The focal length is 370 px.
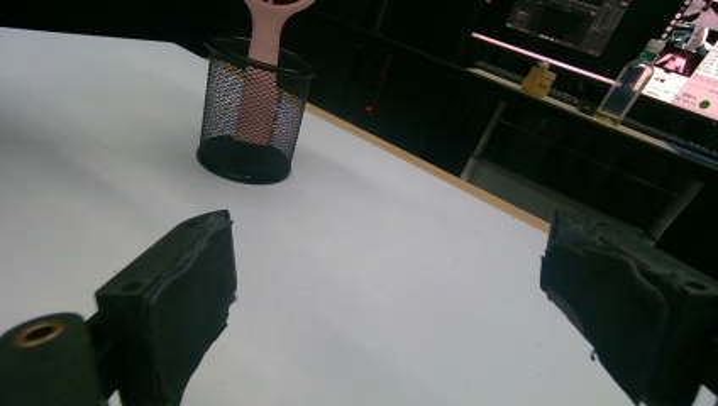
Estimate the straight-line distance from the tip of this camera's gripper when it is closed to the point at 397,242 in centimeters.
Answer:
19.1

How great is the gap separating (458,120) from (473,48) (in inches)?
12.73

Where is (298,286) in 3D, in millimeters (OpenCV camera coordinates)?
(-36, 51, 222)

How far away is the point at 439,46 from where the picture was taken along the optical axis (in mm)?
1585

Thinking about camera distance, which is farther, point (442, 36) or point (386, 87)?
point (386, 87)

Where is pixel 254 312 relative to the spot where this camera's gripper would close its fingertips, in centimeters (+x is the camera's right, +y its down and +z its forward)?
(-6.4, 5.2, 8.2)

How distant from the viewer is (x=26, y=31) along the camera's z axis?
0.438 metres

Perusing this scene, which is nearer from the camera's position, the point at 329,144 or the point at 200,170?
the point at 200,170

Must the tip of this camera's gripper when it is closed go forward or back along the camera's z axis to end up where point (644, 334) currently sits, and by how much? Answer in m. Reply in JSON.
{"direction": "back", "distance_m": 0.049}

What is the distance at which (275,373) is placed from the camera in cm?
16.9

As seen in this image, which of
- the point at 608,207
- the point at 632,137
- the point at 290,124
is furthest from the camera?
the point at 608,207

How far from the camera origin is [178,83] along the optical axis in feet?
1.502

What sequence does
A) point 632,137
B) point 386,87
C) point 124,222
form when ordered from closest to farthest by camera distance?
point 124,222 < point 632,137 < point 386,87

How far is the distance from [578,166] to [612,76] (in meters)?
0.375

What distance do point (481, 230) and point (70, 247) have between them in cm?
32.9

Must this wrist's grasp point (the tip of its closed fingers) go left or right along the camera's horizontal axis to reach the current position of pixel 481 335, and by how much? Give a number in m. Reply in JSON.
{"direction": "right", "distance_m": 0.070}

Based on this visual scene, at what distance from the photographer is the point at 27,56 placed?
15.02 inches

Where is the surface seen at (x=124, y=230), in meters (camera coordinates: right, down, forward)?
(-0.137, 0.017, 0.215)

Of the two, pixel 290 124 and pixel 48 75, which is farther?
pixel 48 75

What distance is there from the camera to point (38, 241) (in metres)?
0.189

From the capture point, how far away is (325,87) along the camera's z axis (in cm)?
190.3

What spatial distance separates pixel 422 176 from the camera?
1.480 feet

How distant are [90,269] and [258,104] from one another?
6.03 inches

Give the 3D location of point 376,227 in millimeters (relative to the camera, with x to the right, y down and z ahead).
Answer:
(16, 21, 311)

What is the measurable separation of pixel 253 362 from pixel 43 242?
0.419 ft

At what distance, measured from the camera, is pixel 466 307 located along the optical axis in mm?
255

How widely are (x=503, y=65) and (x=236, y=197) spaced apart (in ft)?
5.053
